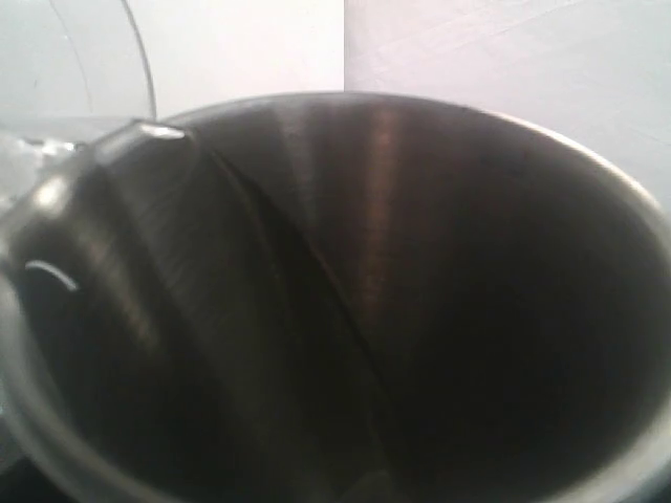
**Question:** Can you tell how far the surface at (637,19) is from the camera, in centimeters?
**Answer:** Somewhere near 77.2 cm.

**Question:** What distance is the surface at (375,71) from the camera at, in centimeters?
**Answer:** 98.0 cm from the camera.

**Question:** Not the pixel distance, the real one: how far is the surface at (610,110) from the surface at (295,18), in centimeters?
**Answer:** Around 49.5 cm.

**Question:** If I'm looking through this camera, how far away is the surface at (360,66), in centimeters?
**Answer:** 99.7 cm.

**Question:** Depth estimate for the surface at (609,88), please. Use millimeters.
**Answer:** It's 794 mm away.

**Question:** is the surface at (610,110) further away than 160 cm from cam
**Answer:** No

